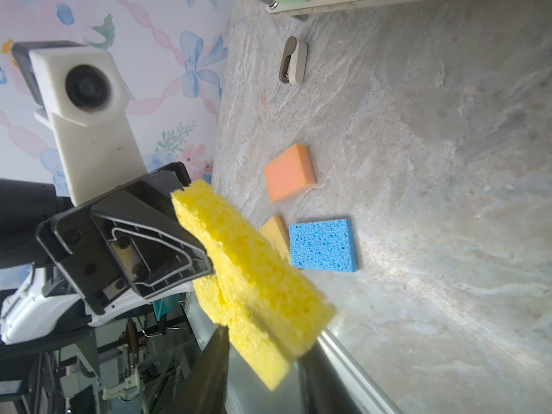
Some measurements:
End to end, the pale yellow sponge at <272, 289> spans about 80 millimetres.
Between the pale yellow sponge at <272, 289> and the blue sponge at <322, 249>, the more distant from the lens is the blue sponge.
